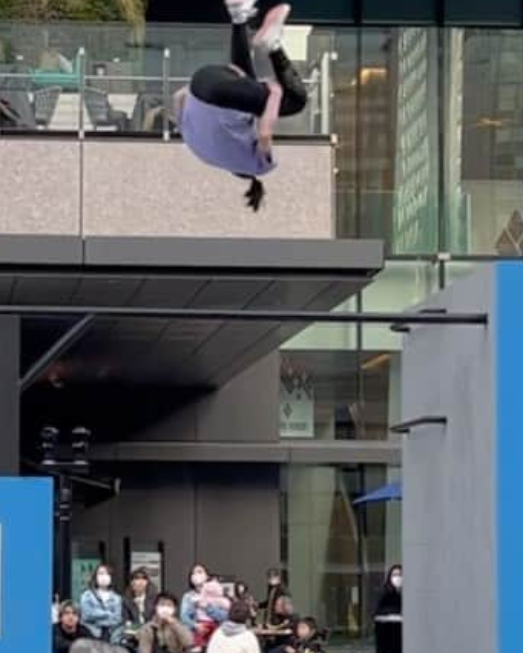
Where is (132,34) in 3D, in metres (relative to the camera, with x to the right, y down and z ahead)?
(-1.34, -3.03, 27.55)

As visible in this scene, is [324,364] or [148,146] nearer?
[148,146]

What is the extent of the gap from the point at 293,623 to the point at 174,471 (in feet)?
31.2

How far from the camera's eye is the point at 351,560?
1669 inches

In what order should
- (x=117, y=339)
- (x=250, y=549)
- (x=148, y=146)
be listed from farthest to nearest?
(x=250, y=549) > (x=117, y=339) > (x=148, y=146)

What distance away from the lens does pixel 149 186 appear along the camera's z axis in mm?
27878

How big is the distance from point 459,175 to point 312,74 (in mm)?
15075

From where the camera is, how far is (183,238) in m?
27.8

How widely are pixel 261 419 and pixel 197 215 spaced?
13695 mm

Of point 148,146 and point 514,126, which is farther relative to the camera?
point 514,126

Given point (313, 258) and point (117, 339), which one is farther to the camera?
point (117, 339)

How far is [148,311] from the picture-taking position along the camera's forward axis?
60.0 ft

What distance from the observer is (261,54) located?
18928 mm

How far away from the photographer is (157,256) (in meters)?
27.8

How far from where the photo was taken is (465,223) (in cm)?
4303

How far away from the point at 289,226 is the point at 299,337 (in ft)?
46.7

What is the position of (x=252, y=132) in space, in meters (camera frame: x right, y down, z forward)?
(-0.06, -1.34, 18.40)

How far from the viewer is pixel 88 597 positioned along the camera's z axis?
28244mm

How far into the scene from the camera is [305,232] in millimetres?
28182

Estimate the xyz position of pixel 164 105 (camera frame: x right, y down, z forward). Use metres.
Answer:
(-1.01, -2.32, 27.80)

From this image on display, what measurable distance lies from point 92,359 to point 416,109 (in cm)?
963

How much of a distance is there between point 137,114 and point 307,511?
15.6m

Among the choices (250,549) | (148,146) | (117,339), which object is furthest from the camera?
(250,549)
